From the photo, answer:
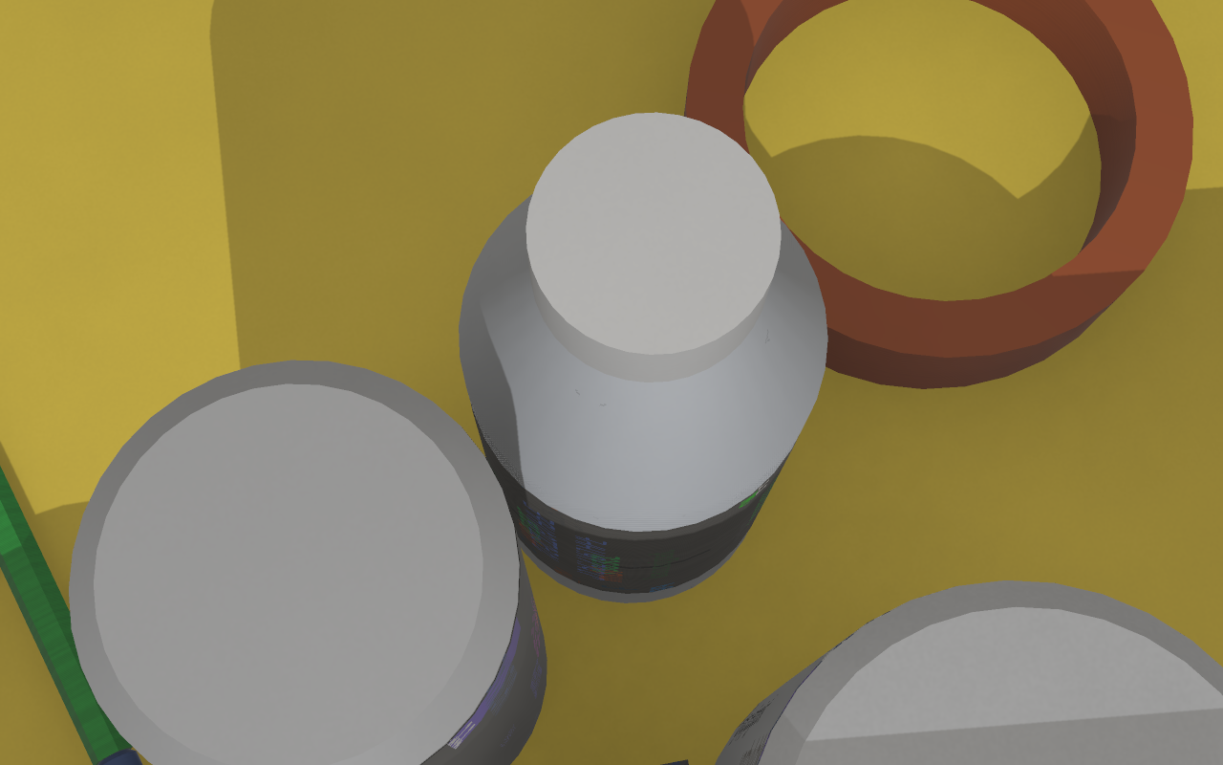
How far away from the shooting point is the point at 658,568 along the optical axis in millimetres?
290

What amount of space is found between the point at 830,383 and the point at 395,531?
0.160 meters

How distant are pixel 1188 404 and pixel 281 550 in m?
0.211

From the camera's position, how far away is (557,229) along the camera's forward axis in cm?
20.3

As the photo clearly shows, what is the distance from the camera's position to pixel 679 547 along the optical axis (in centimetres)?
27.2

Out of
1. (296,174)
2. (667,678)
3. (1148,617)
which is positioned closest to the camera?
(1148,617)

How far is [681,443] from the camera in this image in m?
0.227

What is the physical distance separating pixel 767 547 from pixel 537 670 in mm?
72

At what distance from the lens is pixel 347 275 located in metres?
0.349

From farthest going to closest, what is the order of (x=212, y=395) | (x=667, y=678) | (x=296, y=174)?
(x=296, y=174)
(x=667, y=678)
(x=212, y=395)

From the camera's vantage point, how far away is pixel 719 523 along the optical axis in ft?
0.861

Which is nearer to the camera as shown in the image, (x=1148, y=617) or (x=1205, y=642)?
(x=1148, y=617)

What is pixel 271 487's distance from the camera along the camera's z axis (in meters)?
0.203

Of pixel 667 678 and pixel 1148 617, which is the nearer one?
pixel 1148 617

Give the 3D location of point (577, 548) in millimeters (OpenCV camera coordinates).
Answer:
(-5, 27, 278)

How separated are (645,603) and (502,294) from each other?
0.388 feet

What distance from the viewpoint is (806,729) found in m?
0.221

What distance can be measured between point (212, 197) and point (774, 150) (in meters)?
0.116

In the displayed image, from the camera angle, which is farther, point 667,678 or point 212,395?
point 667,678

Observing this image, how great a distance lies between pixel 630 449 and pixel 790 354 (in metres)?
0.025

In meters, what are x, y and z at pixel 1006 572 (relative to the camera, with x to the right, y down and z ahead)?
(0.077, 0.037, 0.336)

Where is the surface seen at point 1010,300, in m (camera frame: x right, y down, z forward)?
(0.075, -0.015, 0.324)

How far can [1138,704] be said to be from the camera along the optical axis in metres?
0.221
